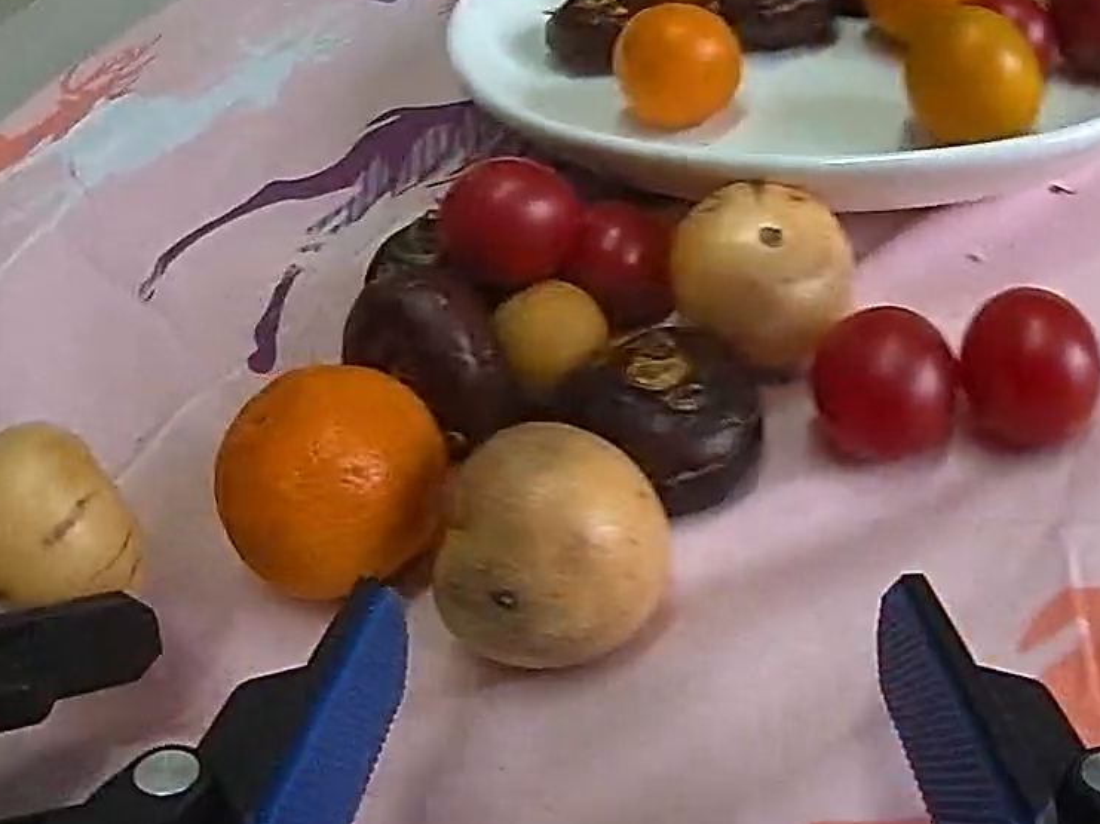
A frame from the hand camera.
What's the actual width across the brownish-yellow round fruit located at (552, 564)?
~37 mm
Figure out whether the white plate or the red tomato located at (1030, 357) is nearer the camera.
The red tomato
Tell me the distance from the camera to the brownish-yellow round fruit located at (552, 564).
~138 mm
